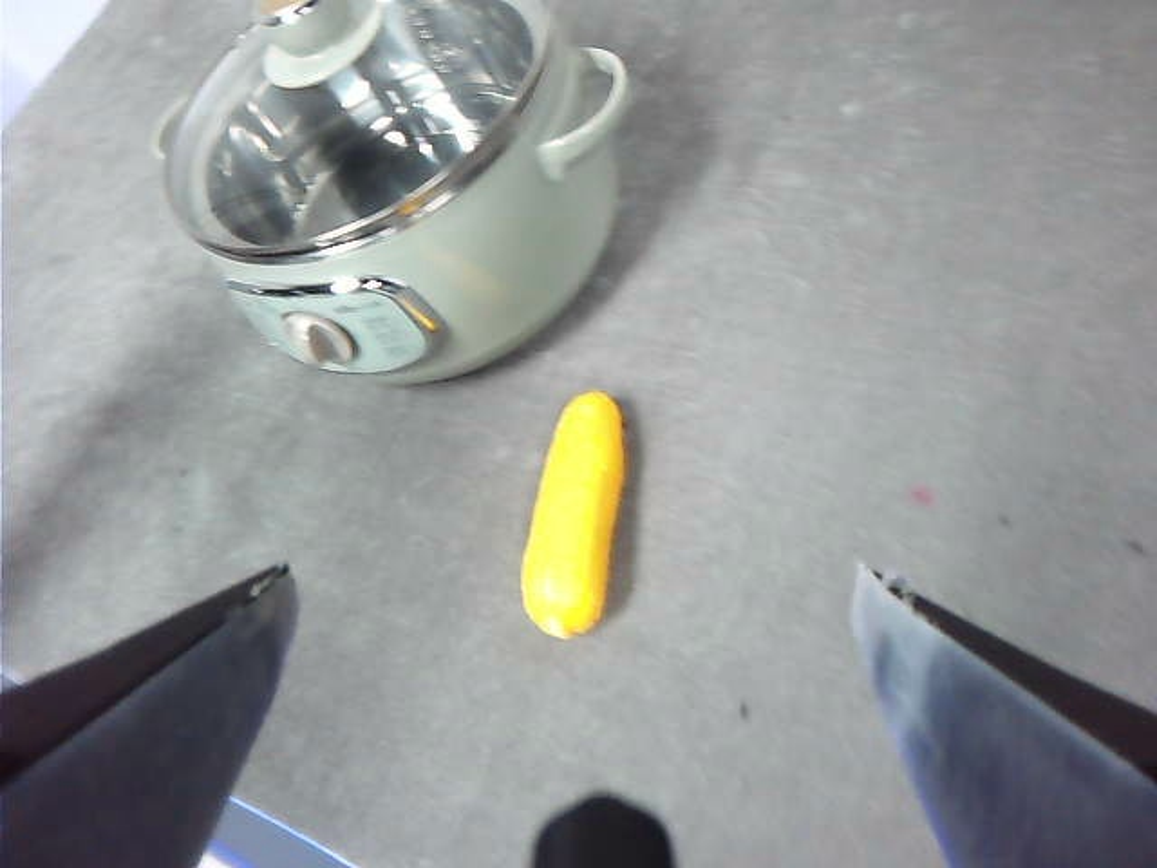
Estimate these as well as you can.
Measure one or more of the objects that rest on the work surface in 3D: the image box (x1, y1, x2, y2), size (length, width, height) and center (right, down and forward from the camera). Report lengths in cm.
1. yellow cucumber: [522, 392, 626, 638], [12.9, 3.9, 3.5], [0.1, 4.1, 42.2] cm

